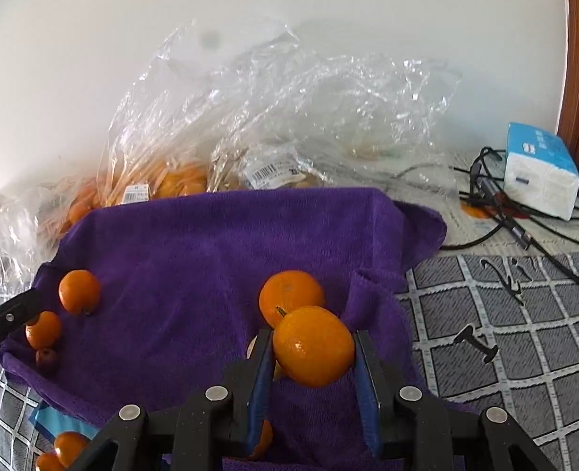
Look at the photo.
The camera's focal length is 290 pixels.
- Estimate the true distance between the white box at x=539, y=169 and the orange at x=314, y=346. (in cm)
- Around 28.6 cm, point to point.
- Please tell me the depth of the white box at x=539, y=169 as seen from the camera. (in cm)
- The camera is 20.6 cm from the white box at x=539, y=169.
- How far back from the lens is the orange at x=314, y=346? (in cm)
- Roughly 9.6 cm from the viewpoint.
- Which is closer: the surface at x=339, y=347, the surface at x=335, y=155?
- Closer: the surface at x=339, y=347
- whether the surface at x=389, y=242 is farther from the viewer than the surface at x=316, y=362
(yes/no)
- yes
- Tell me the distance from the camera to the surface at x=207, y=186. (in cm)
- Around 29.5 cm.
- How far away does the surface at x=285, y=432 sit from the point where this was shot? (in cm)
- The camera is 12.6 cm from the surface at x=285, y=432.
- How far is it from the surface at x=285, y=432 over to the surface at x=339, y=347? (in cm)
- approx 7.1 cm
